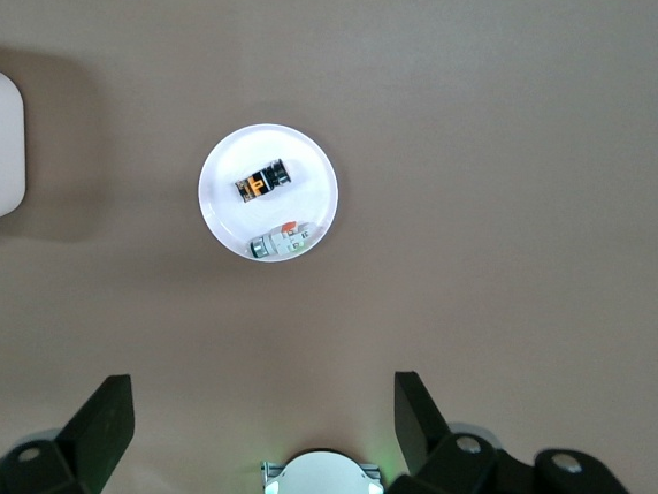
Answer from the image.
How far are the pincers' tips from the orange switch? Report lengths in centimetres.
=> Something like 41 cm.
